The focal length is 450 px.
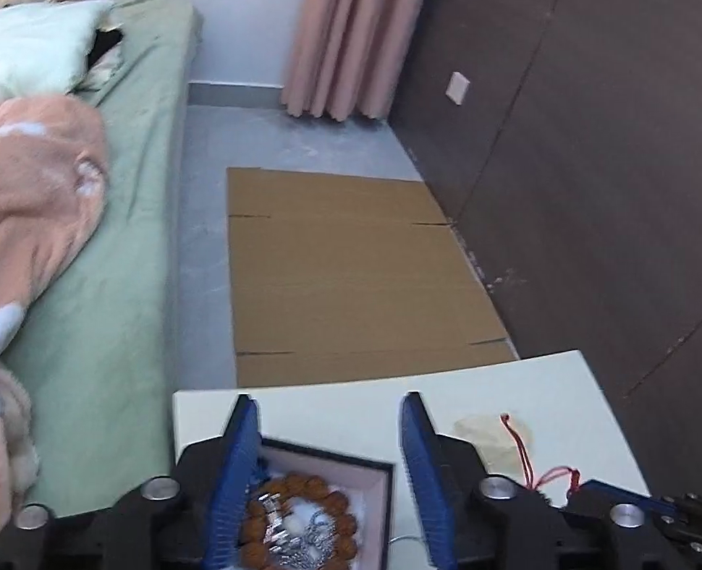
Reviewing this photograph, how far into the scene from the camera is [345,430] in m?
0.35

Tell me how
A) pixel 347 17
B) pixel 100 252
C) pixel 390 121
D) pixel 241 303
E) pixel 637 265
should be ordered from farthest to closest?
pixel 390 121 → pixel 347 17 → pixel 241 303 → pixel 637 265 → pixel 100 252

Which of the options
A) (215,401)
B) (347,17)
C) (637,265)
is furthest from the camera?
(347,17)

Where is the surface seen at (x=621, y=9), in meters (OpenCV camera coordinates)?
(0.593, -0.596, 0.691)

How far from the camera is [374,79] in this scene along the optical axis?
5.192 feet

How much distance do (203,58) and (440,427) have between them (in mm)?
1592

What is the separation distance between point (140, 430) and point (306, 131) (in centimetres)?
148.9

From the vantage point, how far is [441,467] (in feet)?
0.29

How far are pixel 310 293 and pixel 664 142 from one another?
857 mm

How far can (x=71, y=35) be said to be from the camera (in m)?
0.57

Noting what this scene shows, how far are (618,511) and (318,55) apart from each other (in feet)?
5.25

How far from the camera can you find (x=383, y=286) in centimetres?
114.1

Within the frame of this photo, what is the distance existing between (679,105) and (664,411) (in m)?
0.57

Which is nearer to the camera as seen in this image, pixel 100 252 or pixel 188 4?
pixel 100 252

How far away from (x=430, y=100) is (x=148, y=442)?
147.5 cm

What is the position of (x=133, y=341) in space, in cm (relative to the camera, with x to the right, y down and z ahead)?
(-19.4, 5.0, 36.2)

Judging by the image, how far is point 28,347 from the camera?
0.32 metres

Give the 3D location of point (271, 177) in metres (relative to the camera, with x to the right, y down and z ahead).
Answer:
(-0.248, -0.338, 1.353)

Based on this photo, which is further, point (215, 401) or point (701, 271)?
point (701, 271)

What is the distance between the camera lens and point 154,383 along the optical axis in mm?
345

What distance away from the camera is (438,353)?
40.73 inches

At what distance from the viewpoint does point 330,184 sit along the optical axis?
4.576 feet
